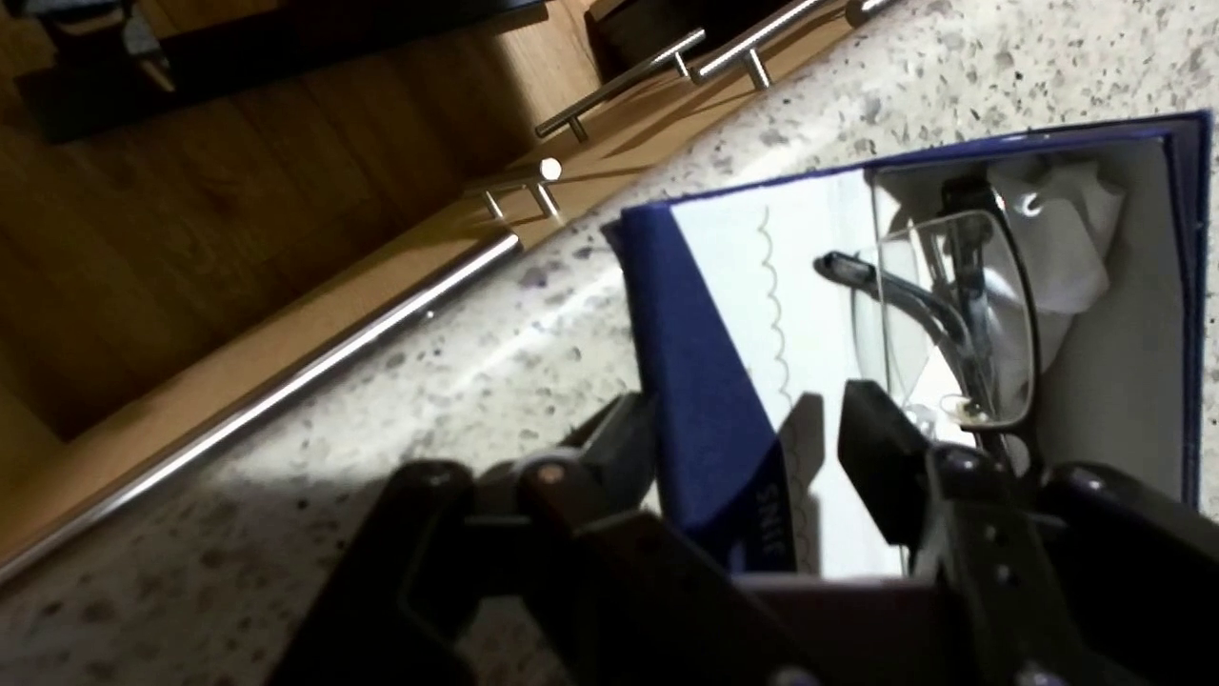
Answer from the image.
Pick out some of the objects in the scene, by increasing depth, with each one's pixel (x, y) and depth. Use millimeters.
white cloth: [1063, 219]; 174 mm
blue box: [739, 348]; 177 mm
eyeglasses: [944, 318]; 193 mm
wooden drawer: [129, 255]; 987 mm

